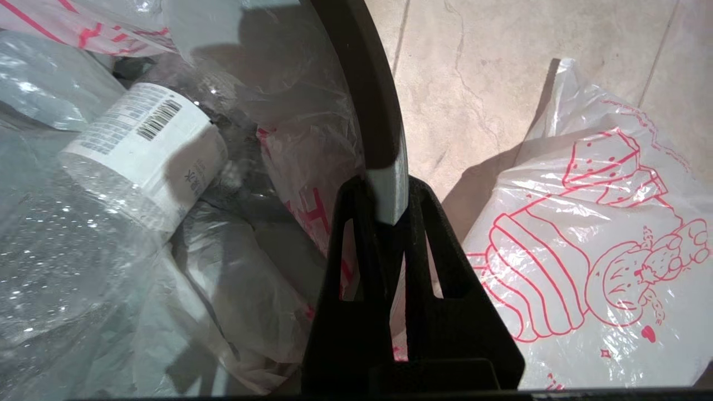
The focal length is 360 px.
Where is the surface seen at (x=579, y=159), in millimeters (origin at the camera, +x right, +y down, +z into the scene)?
(211, -43, 342)

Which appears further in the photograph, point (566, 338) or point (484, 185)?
point (484, 185)

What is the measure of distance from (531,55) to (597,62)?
3.14 inches

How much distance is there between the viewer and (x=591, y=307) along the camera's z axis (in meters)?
0.369

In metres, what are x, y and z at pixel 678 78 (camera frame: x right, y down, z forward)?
(0.369, -0.146, 0.411)

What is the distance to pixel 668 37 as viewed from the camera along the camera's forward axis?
1.298ft

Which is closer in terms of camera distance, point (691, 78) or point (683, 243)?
point (683, 243)

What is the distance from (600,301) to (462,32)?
0.315 m

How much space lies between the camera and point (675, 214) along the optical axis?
0.340 metres

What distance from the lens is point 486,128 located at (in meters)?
0.409

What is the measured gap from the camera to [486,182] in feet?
1.397

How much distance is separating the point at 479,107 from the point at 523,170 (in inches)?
3.60

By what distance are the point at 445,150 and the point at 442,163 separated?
16mm

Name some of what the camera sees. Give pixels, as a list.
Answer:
- white barcode label (139, 150)

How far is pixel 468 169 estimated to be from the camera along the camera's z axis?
0.419m

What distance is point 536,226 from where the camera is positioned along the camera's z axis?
1.119 ft

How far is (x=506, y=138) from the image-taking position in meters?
0.415

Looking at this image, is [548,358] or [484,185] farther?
[484,185]
